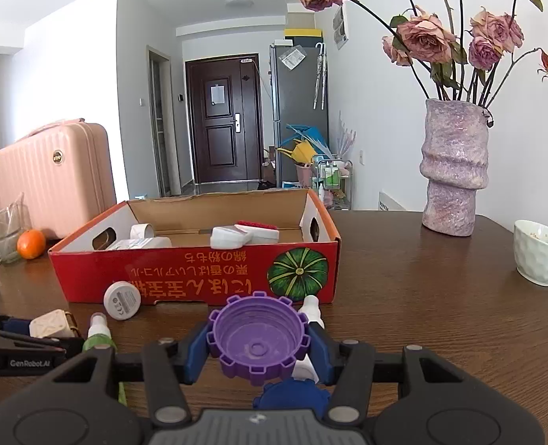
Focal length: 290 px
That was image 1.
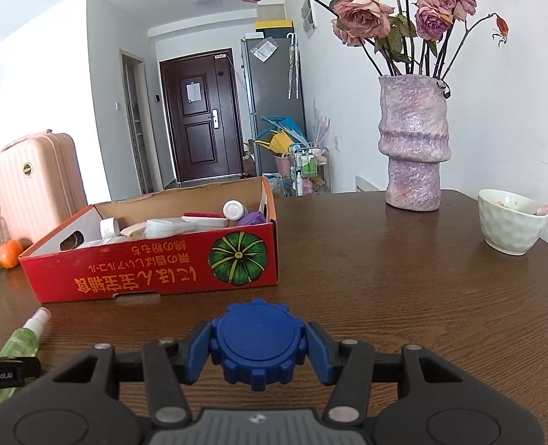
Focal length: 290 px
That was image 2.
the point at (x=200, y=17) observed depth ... 3616 millimetres
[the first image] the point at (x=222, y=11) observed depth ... 3369 millimetres
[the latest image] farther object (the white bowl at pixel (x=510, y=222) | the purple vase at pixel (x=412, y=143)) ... the purple vase
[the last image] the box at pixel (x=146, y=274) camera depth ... 289 millimetres
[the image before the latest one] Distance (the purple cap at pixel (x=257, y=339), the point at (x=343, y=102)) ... 2385 millimetres
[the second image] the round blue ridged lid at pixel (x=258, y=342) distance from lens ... 127 millimetres
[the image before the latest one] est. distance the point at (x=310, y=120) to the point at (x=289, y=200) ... 2663 millimetres
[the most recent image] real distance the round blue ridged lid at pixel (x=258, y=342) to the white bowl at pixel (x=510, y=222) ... 367 millimetres
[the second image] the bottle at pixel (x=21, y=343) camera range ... 180 millimetres
